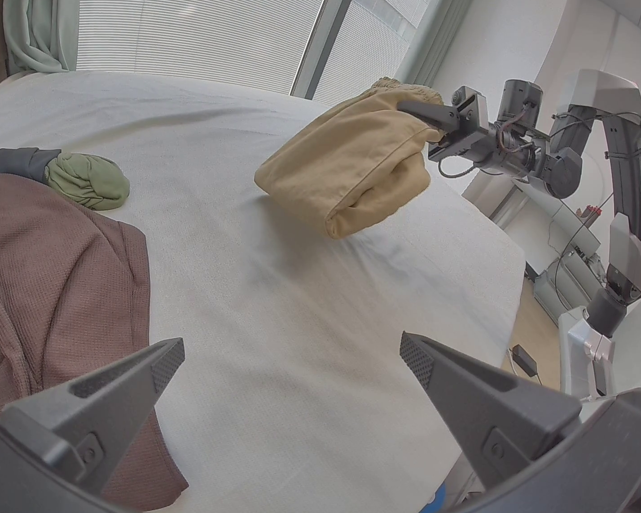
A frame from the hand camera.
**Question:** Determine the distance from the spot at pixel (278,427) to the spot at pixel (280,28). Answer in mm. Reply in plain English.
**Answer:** approx 1608 millimeters

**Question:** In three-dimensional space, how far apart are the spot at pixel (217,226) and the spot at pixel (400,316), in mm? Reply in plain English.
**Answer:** About 295 millimeters apart.

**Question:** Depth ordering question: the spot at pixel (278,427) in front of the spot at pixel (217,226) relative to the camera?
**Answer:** yes

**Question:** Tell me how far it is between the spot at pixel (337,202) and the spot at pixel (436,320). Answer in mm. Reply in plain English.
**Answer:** My estimate is 288 millimeters.

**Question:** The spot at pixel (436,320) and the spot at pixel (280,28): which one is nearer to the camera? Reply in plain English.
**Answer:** The spot at pixel (436,320), it seems.

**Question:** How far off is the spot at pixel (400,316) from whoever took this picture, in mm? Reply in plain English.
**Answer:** Somewhere near 340 millimeters.

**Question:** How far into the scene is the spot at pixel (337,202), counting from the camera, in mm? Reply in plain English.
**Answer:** Approximately 198 millimeters.

